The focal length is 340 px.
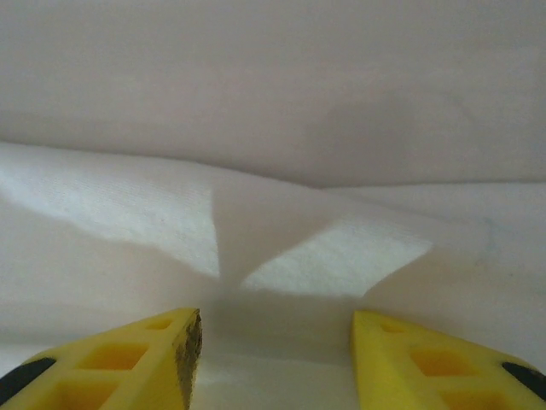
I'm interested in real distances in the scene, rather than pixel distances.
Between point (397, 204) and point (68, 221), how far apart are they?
0.336 ft

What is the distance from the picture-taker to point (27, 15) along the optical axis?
102 mm

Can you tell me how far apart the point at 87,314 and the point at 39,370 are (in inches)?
2.36

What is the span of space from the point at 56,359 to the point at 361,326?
6.8cm

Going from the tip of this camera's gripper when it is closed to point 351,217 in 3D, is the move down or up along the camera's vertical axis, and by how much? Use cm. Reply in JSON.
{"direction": "up", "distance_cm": 3.0}

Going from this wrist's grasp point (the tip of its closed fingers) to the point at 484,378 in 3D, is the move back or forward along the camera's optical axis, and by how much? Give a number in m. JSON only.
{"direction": "back", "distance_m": 0.035}

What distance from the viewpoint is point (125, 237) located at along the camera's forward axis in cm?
10.7

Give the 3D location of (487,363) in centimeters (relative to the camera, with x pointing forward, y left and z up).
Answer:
(6.4, -4.2, -3.0)

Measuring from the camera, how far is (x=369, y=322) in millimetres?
83

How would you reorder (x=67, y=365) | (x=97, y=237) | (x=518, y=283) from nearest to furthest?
(x=67, y=365) → (x=518, y=283) → (x=97, y=237)

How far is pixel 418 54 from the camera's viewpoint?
0.080 m

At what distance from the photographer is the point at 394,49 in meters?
0.081

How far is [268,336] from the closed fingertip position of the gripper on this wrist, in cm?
1.0

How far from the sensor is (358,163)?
0.287 feet

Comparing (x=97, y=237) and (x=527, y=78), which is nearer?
(x=527, y=78)

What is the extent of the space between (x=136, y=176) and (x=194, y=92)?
31mm

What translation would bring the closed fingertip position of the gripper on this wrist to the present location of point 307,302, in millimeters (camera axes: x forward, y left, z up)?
(3, -9, 5)

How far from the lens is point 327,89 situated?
0.282 feet

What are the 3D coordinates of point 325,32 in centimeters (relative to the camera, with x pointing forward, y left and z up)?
(8.4, -1.4, 4.3)

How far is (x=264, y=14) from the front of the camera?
3.39 inches

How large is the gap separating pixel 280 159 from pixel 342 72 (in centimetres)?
2.7

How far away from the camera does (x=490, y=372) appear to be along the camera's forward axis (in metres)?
0.061

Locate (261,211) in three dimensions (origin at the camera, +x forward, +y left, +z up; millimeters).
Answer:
(95, 3, -2)

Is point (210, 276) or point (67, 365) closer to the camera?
point (67, 365)

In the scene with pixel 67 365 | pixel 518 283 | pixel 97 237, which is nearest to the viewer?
pixel 67 365

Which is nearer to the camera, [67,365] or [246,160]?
[67,365]

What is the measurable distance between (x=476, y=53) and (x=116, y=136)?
3.91 inches
